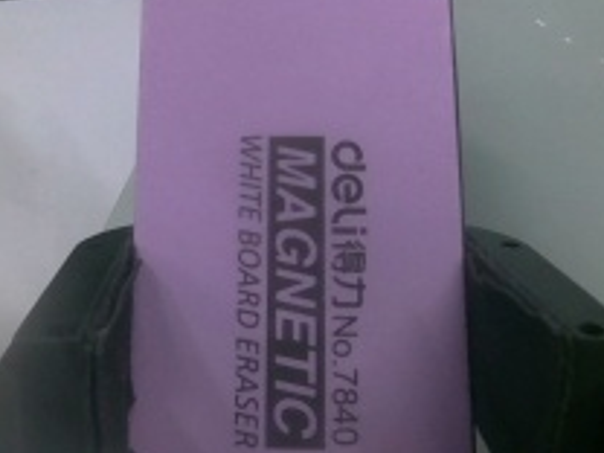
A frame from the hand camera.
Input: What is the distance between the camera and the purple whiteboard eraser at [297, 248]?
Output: roughly 8.1 centimetres
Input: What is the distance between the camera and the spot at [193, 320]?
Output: roughly 8.0 centimetres
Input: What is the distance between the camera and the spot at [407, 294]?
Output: roughly 8.1 centimetres
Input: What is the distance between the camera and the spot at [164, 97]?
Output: roughly 8.5 centimetres
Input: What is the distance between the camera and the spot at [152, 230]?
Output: roughly 8.2 centimetres
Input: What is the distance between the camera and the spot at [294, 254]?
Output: roughly 8.1 centimetres
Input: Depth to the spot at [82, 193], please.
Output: roughly 33.2 centimetres
